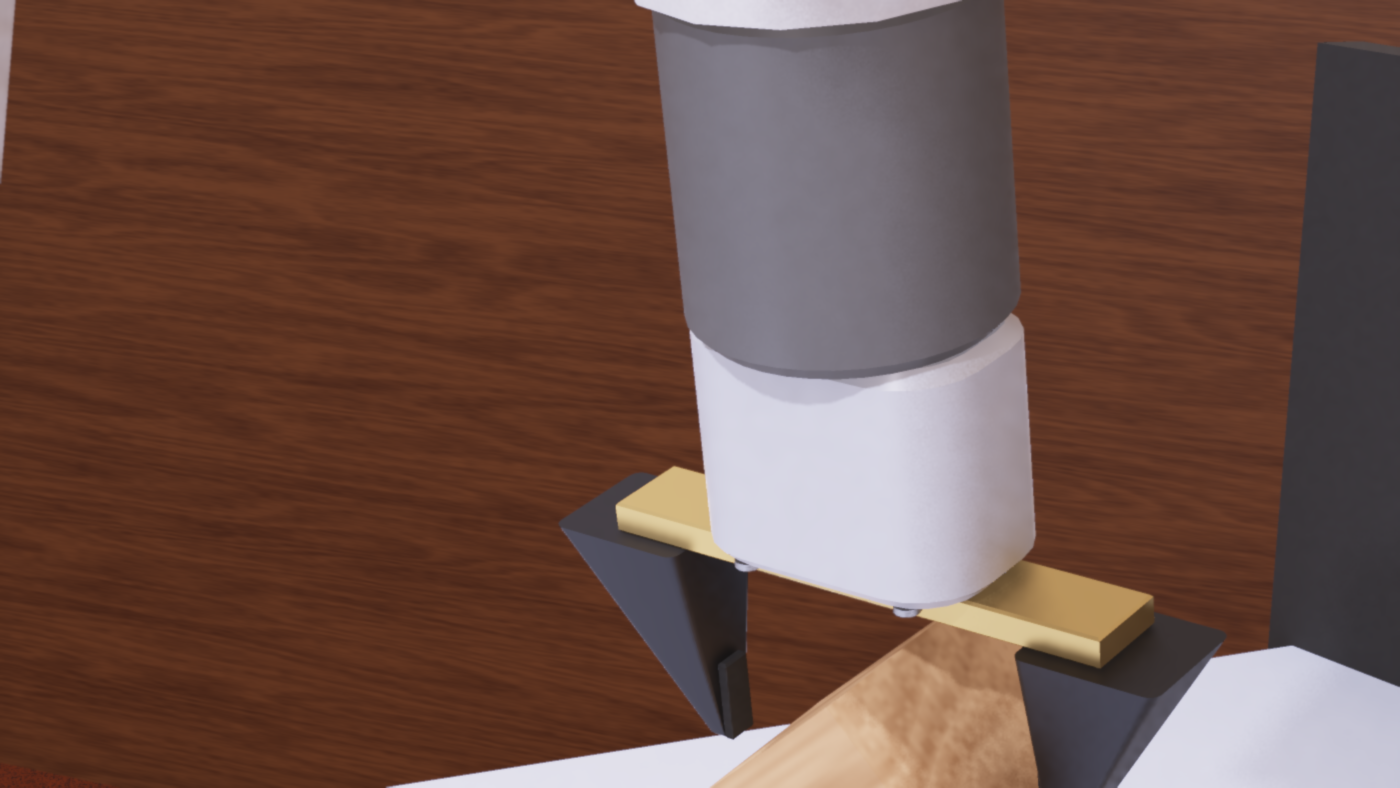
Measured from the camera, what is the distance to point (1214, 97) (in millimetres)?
2972

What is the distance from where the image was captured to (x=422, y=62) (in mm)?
3311

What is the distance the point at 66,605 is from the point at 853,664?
0.949 metres

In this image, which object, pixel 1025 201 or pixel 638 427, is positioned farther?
pixel 638 427

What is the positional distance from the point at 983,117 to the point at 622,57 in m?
2.719

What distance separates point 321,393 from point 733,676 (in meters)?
2.861

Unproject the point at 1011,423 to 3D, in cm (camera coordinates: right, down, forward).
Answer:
(5.2, 0.5, 54.0)

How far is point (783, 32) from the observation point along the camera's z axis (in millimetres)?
498

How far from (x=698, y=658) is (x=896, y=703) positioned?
0.047 metres

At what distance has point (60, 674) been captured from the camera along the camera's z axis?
3642 millimetres

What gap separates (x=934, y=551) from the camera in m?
0.537

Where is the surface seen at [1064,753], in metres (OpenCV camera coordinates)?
(0.062, 0.061, 0.546)

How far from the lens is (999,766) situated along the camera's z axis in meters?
0.570

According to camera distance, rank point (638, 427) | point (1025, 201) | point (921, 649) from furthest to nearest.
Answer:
point (638, 427) → point (1025, 201) → point (921, 649)

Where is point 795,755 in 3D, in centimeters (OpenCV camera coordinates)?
(1.7, 6.3, 56.5)

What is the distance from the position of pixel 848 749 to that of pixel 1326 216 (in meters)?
0.574

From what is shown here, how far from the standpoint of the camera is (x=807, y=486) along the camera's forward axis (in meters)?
0.544

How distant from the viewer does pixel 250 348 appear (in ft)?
11.349

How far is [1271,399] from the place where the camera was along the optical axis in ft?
9.842

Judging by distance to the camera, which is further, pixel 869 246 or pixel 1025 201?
pixel 1025 201

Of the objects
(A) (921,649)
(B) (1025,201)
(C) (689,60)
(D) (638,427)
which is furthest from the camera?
(D) (638,427)

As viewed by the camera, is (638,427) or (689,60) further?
(638,427)

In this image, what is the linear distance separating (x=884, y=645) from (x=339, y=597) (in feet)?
2.055
